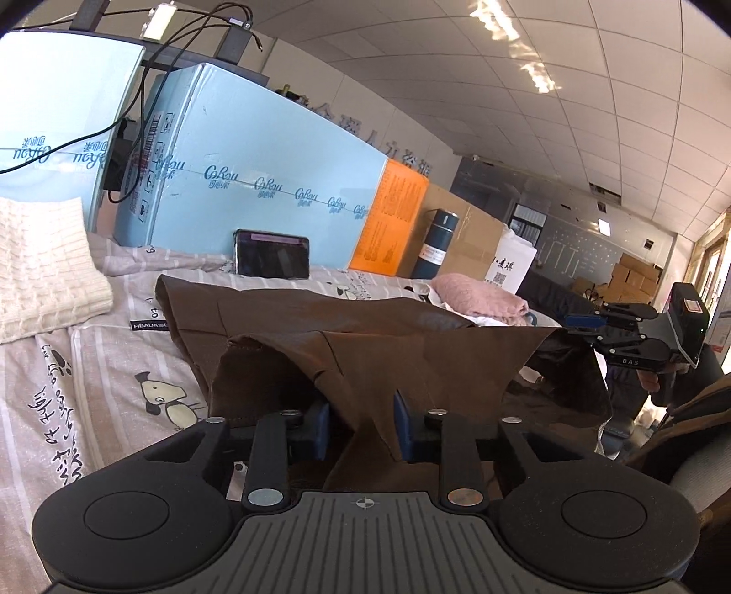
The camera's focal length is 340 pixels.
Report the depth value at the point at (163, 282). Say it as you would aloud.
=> Twenty-eight centimetres
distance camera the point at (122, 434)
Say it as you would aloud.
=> Fifteen centimetres
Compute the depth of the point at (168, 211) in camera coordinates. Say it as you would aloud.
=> Thirty-six centimetres
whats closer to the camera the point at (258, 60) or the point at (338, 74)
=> The point at (258, 60)
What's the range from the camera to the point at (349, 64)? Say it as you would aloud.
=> Three hundred fifty-seven centimetres
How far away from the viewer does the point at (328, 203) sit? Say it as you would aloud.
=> Sixty centimetres
